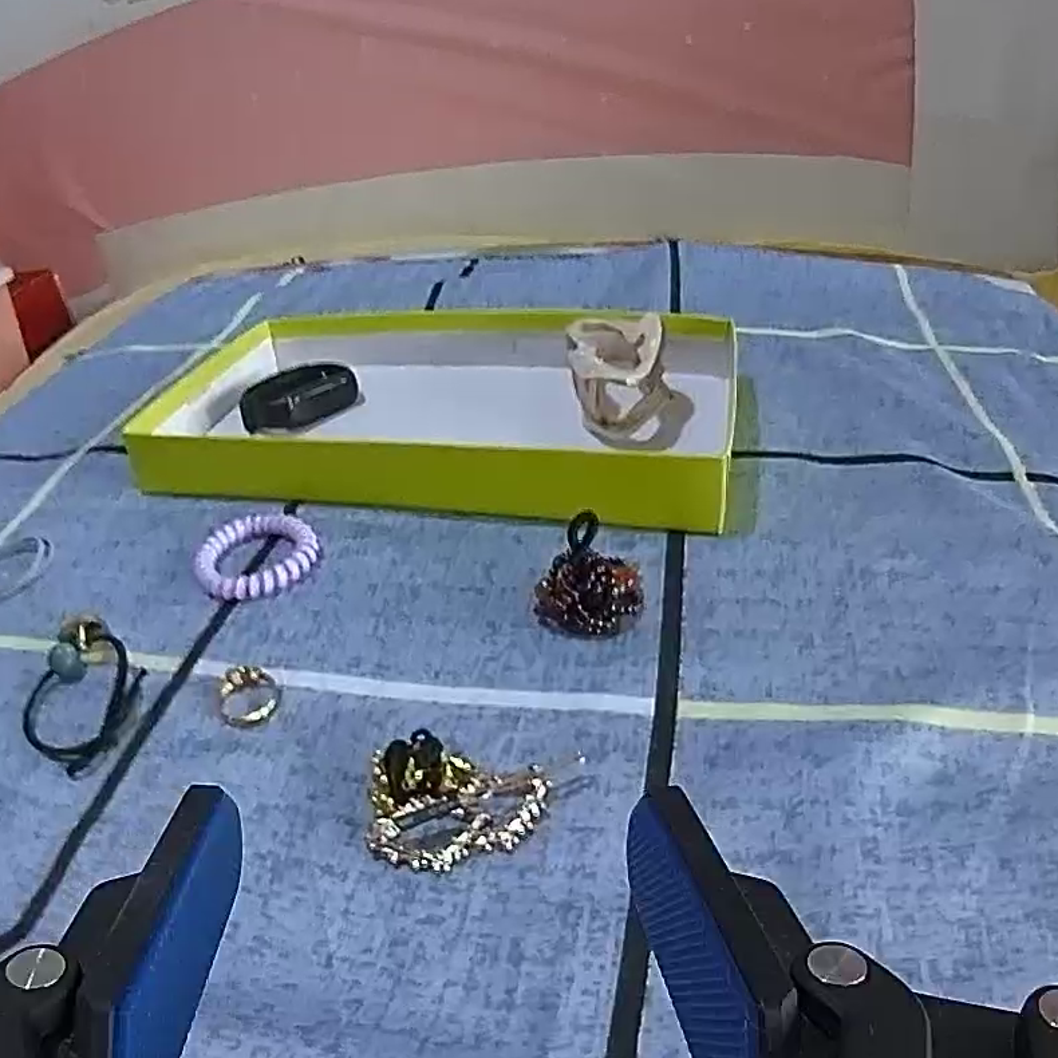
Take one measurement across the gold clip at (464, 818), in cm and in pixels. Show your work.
Physical size ≈ 5.1 cm
Opposite edges: (367, 845), (550, 796)
Size in the image = √((550 - 367)² + (845 - 796)²) = 189 px
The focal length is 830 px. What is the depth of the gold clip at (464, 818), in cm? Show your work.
Distance = focal length · physical size / size in the image = 830 · 5.1 / 189 = 22.4 cm
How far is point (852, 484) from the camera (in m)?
0.315
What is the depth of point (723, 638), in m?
0.258
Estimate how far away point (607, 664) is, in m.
0.258
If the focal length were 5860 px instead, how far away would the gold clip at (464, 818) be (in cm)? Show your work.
Distance = focal length · physical size / size in the image = 5860 · 5.1 / 189 = 158.1 cm
